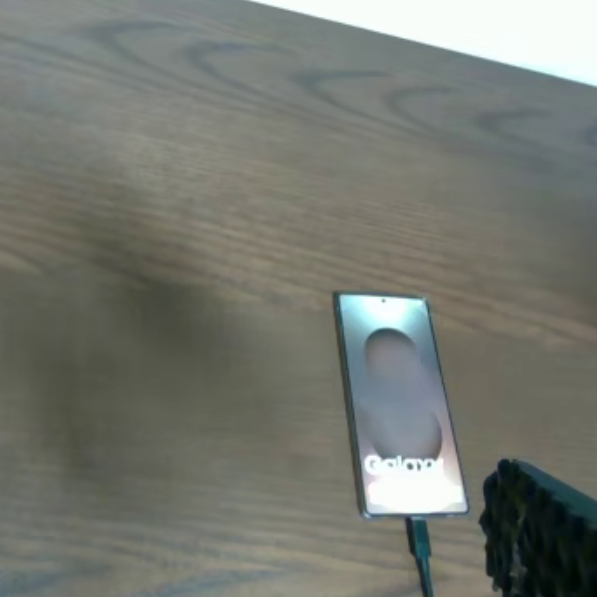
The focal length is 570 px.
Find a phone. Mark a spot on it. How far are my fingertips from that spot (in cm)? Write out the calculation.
Where the fingertips would meet: pixel (218, 493), depth ~ 9.5 cm
Phone: pixel (400, 419), depth ~ 40.0 cm
Forward = object depth - fingertip depth = 40.0 - 9.5 = 30.5 cm
Right of the fingertips ~ 12.5 cm
Down from the fingertips ~ 5.6 cm
Straight-line distance = sqrt(forward**2 + right**2 + down**2) = sqrt(30.5**2 + 12.5**2 + 5.6**2) = 33.4 cm
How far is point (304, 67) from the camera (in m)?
0.56
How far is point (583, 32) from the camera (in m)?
0.60
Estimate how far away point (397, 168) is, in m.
0.52
